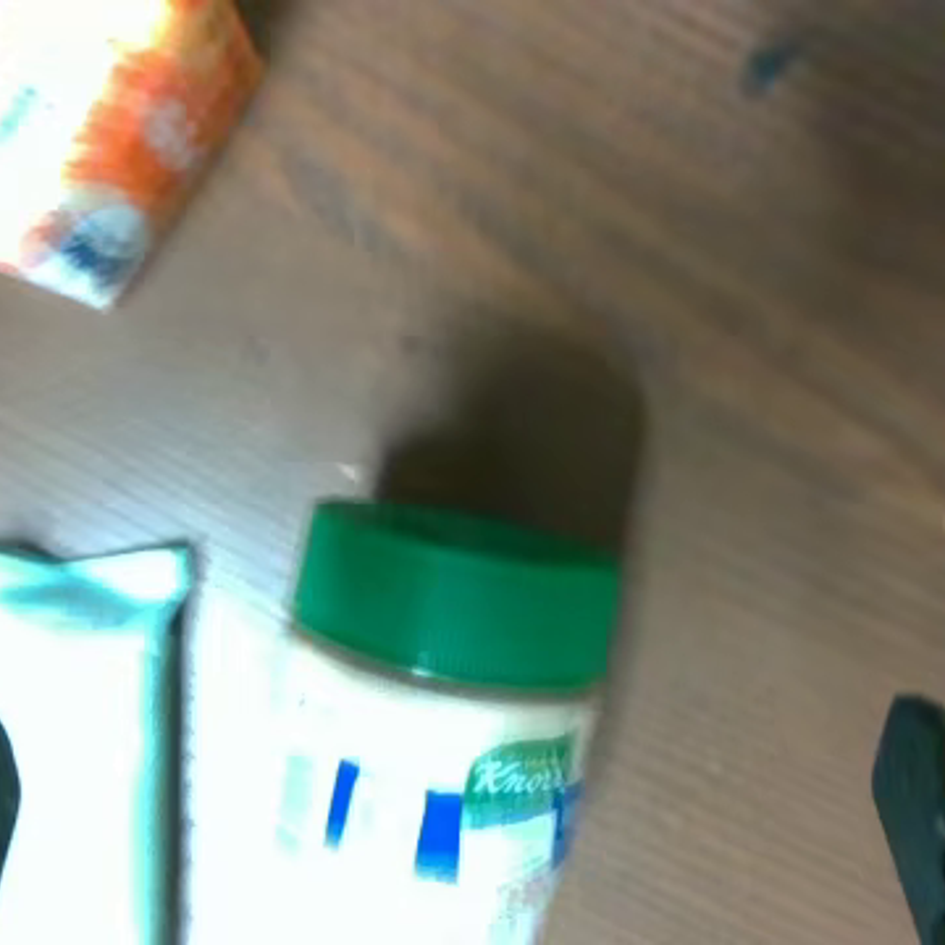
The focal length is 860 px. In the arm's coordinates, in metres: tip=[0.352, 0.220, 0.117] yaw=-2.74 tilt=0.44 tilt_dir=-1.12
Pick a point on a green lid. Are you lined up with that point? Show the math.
Green lid: at (452, 594)
Going straight down, the gripper lands at: (438, 669)
Error right in the picture ≈ 0.003 m
Error up in the picture ≈ 0.013 m
Picture right, in the arm's axes = (cos(yaw), sin(yaw)) = (cos(-2.74), sin(-2.74)) = (-0.920, -0.391)
Picture up, in the arm's axes = (-sin(yaw), cos(yaw)) = (0.391, -0.920)
Move = error right · picture right + error up · picture up = 0.003 · (-0.920, -0.391) + 0.013 · (0.391, -0.920) = (0.002, -0.013) m
Goal = tip + move = (0.352, 0.220) + (0.002, -0.013) = (0.354, 0.207) m
Length of the move = √(0.002² + (-0.013)²) = 0.013 m
Lined up (within 0.02 m)? 0.013 < 0.02, so yes
